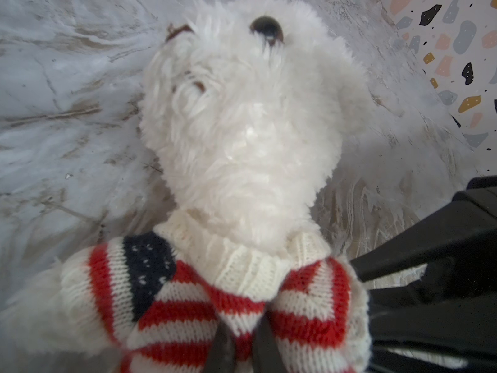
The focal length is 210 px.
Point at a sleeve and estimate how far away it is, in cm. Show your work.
Position in the image: (79, 306)
Edge pixels: (71, 256), (119, 346)
Span in pixels = √((119 − 71)² + (346 − 256)²) = 102 px
True span ≈ 4.0 cm
Depth = focal length × true span ÷ span in pixels = 210 × 4.0 ÷ 102 = 8.2 cm
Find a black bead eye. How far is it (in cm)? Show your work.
Position in the image: (266, 26)
Edge pixels: (256, 19), (283, 40)
Span in pixels = √((283 − 256)² + (40 − 19)²) = 34 px
True span ≈ 1.6 cm
Depth = focal length × true span ÷ span in pixels = 210 × 1.6 ÷ 34 = 9.9 cm
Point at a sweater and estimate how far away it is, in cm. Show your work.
Position in the image: (152, 288)
Edge pixels: (61, 291), (365, 291)
Span in pixels = 365 − 61 = 304 px
True span ≈ 12.2 cm
Depth = focal length × true span ÷ span in pixels = 210 × 12.2 ÷ 304 = 8.4 cm
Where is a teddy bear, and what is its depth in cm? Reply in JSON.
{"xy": [257, 97], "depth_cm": 8.7}
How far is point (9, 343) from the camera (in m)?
0.103
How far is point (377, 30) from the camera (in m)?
0.456
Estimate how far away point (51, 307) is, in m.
0.083
